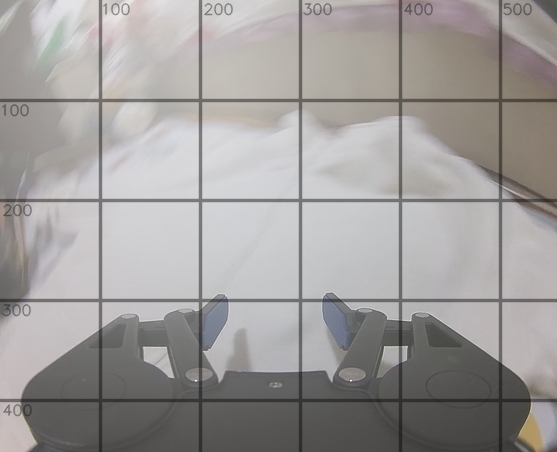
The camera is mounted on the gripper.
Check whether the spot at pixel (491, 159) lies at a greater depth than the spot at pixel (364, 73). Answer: no
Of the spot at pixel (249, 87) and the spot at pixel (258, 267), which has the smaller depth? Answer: the spot at pixel (258, 267)
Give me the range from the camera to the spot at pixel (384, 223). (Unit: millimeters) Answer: 214 mm
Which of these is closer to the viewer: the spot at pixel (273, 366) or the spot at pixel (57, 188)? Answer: the spot at pixel (273, 366)
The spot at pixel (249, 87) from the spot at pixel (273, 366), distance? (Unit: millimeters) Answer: 541 mm
